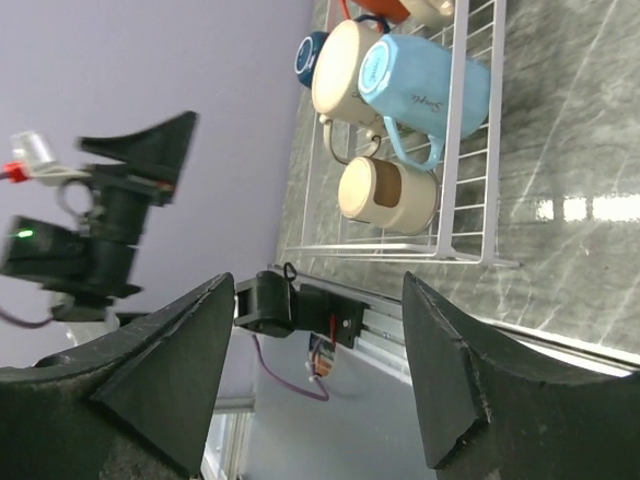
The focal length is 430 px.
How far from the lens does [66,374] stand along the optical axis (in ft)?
0.223

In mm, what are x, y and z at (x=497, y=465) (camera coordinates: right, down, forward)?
(27, 34, 65)

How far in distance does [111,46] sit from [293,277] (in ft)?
1.803

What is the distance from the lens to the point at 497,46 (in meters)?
0.395

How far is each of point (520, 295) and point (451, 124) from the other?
17.3 cm

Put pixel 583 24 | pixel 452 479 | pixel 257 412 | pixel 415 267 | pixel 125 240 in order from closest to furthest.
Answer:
1. pixel 452 479
2. pixel 583 24
3. pixel 125 240
4. pixel 415 267
5. pixel 257 412

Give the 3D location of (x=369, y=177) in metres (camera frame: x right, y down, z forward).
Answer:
(0.048, -0.061, 0.419)

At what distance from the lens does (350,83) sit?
0.427 m

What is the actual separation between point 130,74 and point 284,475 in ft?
2.582

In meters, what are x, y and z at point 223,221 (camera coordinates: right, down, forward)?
(-0.201, -0.039, 0.905)

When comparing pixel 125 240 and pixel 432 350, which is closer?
pixel 432 350

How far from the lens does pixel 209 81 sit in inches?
34.75

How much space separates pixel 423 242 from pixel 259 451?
59.4cm

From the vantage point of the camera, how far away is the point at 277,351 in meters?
0.857

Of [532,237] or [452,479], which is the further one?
[532,237]

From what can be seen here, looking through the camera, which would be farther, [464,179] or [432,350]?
[464,179]

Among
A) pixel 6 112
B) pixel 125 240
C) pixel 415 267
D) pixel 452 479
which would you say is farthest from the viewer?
pixel 6 112

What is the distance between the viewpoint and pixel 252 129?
926mm

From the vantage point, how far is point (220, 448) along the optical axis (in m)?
1.063

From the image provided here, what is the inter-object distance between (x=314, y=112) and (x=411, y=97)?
52.6 cm

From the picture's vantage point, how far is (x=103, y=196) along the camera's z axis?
45.4 cm

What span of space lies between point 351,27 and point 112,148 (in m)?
0.271

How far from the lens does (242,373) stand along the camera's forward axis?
0.935 metres
